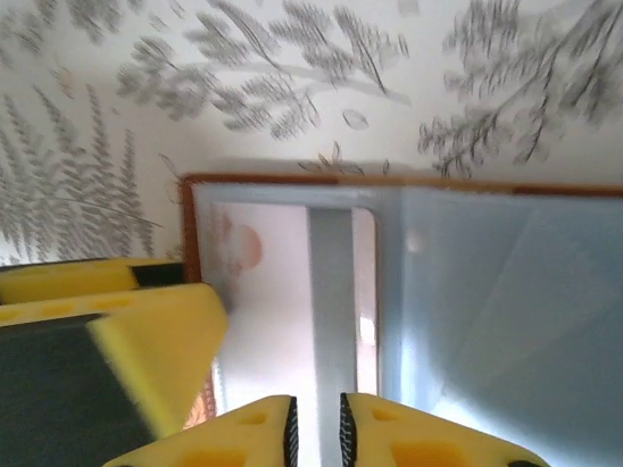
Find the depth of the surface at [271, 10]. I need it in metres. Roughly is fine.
0.12 m from the camera.
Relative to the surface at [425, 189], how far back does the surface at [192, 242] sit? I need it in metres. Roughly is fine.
by 0.04 m
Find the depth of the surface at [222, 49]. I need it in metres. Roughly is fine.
Looks like 0.13 m.
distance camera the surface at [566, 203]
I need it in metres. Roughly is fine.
0.08 m from the camera.
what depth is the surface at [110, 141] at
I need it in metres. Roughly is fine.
It's roughly 0.17 m from the lens.
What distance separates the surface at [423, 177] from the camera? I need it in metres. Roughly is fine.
It's roughly 0.10 m from the lens.
